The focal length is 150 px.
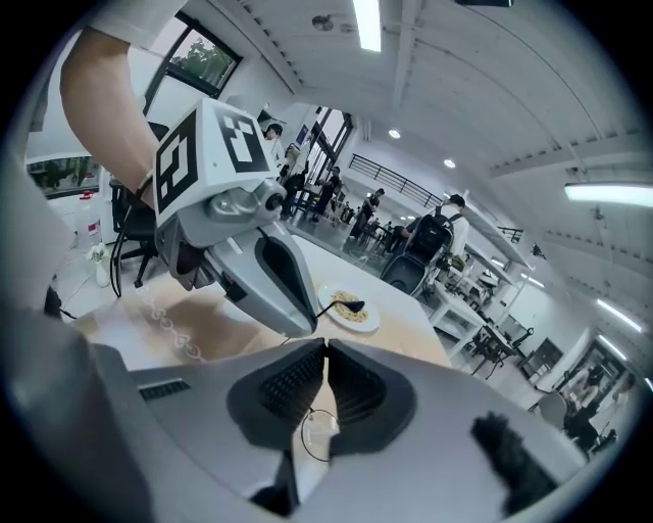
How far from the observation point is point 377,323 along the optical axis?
1.028 feet

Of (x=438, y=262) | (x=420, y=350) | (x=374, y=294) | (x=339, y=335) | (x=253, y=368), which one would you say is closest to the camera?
(x=253, y=368)

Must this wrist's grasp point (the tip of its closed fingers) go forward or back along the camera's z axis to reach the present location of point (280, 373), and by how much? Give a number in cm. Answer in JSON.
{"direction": "back", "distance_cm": 5.8}

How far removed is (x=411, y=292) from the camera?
1.227 metres

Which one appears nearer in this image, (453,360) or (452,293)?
(452,293)

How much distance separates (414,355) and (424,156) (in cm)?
637.6

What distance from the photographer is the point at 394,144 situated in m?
4.411

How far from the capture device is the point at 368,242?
14.593 feet

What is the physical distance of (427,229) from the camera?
114.9 centimetres

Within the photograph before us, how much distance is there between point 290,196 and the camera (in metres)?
3.179

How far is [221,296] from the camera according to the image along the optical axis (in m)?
0.206

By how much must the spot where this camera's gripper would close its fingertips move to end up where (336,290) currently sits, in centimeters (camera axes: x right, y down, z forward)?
(2.3, 1.5, 26.1)

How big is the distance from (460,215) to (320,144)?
4.774 m

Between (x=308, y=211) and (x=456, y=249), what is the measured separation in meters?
3.690

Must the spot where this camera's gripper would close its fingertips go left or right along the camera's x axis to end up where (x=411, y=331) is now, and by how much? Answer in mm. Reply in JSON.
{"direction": "right", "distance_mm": 226}

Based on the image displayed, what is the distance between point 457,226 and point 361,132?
5.781 m

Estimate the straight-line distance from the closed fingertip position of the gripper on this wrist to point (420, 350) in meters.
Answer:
0.331

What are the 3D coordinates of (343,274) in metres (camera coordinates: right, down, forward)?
(0.045, 0.039, 0.504)

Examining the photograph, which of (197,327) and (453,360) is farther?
(453,360)

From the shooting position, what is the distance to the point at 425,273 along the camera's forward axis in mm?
1152

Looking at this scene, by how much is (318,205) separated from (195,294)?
12.951 ft

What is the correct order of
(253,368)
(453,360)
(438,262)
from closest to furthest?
(253,368)
(438,262)
(453,360)

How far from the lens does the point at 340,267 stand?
550 mm

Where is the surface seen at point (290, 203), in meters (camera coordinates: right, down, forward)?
(-0.892, -1.335, 3.297)

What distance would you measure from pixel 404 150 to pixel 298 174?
412.6cm

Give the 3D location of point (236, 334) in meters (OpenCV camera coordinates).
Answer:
(-0.120, 0.093, 0.169)

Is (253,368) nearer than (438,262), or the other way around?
(253,368)
